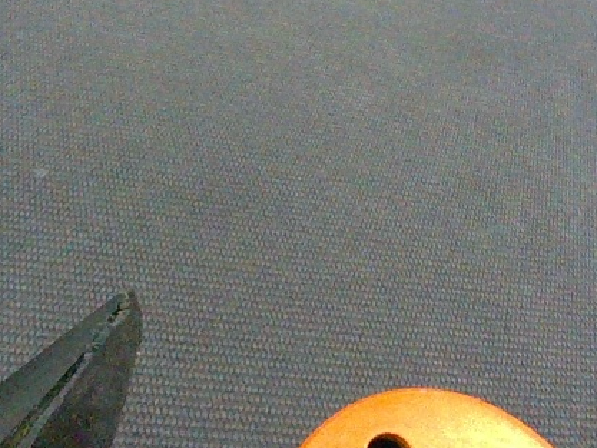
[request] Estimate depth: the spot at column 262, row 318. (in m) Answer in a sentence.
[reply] The depth of the spot at column 262, row 318 is 0.169m.
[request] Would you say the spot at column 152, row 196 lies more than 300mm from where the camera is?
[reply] no
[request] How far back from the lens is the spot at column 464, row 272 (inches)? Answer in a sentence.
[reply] In camera coordinates, the spot at column 464, row 272 has a depth of 7.8in.
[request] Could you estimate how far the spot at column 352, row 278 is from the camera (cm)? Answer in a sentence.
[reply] The distance from the camera to the spot at column 352, row 278 is 18.6cm.
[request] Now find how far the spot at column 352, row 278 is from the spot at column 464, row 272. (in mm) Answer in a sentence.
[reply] The vector from the spot at column 464, row 272 to the spot at column 352, row 278 has a length of 42mm.
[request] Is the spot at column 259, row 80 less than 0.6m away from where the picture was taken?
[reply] yes
